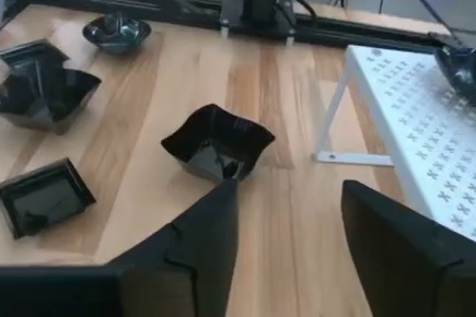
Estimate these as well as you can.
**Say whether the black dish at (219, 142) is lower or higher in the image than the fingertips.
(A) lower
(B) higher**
(B)

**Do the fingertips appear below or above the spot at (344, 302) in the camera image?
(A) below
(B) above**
(B)

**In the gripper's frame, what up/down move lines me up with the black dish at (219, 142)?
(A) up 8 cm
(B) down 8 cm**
(B)

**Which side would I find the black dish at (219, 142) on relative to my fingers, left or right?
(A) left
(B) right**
(A)

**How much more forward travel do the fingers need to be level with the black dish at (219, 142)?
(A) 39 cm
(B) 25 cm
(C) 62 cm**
(B)

